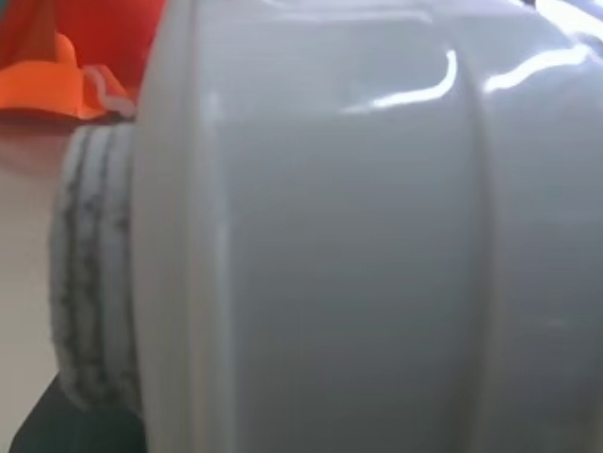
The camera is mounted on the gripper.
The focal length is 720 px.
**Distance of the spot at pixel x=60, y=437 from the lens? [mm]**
Its depth is about 62mm.

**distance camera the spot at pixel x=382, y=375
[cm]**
The depth is 5.1cm.

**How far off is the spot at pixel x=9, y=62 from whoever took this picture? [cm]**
Maybe 36.0cm.

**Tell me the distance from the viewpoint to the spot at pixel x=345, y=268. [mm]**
50mm.

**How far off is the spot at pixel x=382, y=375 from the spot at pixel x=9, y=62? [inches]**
Around 14.2in, point to point.

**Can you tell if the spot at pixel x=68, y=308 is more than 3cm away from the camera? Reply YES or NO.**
YES

